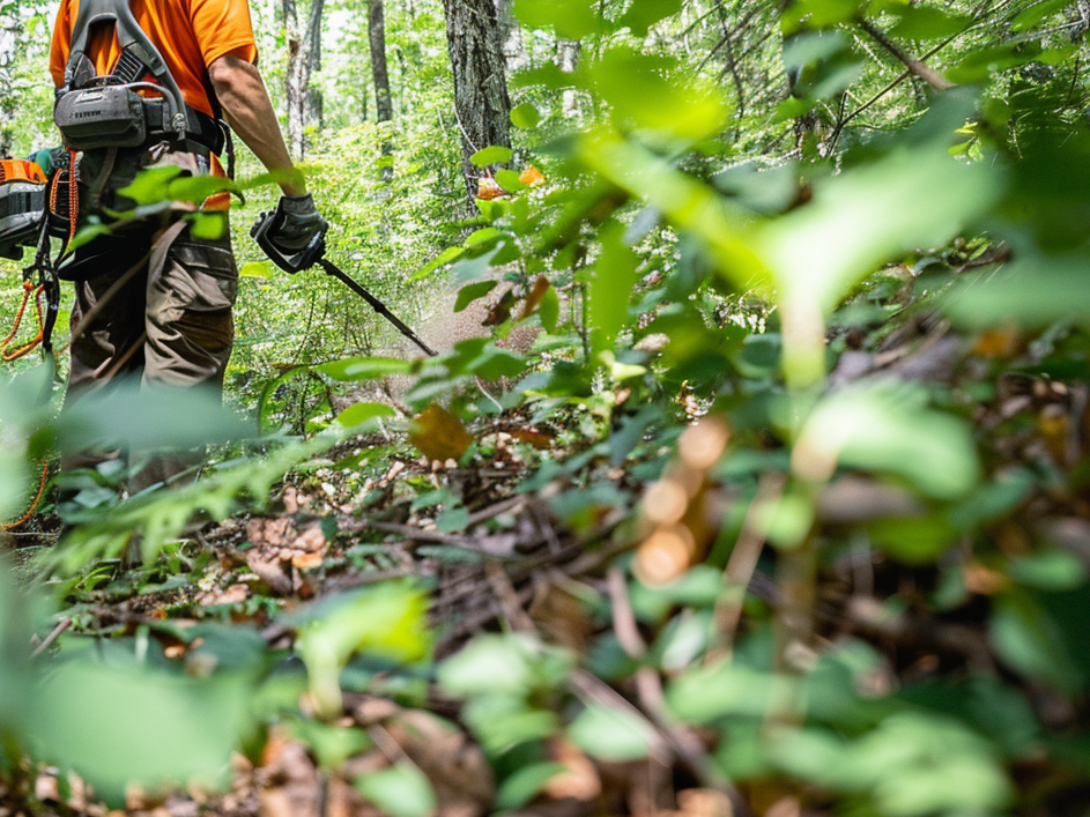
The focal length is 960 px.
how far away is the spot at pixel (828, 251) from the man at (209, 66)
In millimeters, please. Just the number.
1870
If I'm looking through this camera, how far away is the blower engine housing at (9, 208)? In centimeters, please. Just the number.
238.2
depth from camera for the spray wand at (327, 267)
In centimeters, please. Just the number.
224.2
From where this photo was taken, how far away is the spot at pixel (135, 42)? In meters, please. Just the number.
2.262
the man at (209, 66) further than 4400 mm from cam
No.
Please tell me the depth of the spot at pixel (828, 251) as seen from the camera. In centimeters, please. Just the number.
64.2
